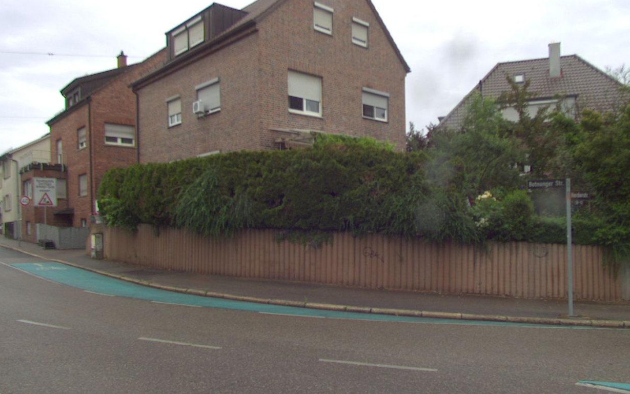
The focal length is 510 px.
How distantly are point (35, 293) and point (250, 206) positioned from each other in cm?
621

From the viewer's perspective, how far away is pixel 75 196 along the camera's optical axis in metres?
33.6

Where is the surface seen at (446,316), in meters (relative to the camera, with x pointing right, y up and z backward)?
(2.79, -2.46, -10.60)

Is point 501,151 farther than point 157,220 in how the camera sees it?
No

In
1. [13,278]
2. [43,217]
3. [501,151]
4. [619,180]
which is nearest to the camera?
[619,180]

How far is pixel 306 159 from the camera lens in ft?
50.2

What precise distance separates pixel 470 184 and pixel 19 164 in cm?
3268

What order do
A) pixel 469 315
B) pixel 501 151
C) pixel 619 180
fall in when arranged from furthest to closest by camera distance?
pixel 501 151, pixel 619 180, pixel 469 315

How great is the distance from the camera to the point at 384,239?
49.1 feet

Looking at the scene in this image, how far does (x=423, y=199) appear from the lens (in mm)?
14380

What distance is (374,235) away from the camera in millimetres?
15026

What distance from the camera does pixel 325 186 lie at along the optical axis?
15.0 metres

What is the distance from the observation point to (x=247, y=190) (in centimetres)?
1606

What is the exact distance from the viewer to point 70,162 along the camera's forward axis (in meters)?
34.5

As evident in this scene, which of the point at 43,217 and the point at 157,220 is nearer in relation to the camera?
the point at 157,220

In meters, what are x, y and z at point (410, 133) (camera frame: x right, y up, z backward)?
(5.38, 3.47, -28.75)

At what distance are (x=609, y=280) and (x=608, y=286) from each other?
0.19 m

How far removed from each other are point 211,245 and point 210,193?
6.00 feet

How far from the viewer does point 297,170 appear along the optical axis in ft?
50.1

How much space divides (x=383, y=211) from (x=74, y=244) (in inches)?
867

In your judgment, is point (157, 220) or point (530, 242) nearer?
point (530, 242)

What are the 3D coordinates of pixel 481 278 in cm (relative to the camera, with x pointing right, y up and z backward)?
(478, -227, -1442)

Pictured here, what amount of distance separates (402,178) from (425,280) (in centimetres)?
297
